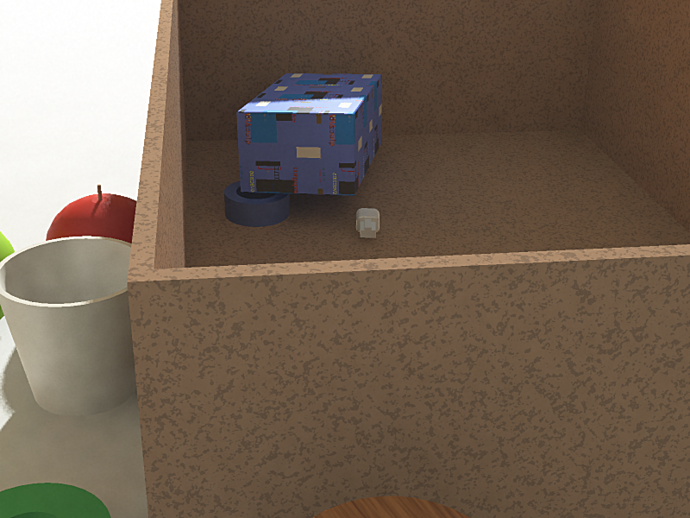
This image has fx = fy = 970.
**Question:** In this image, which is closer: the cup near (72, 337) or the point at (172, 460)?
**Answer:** point at (172, 460)

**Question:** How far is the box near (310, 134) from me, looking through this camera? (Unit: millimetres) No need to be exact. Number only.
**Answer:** 719

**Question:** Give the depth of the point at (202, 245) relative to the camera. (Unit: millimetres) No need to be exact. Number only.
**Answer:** 713

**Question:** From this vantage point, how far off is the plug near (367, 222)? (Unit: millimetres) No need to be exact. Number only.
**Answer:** 726

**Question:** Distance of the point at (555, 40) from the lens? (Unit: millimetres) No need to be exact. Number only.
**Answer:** 916

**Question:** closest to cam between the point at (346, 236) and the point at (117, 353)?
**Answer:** point at (117, 353)

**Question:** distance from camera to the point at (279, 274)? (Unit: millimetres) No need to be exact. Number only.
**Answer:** 318

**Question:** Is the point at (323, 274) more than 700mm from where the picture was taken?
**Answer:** nope

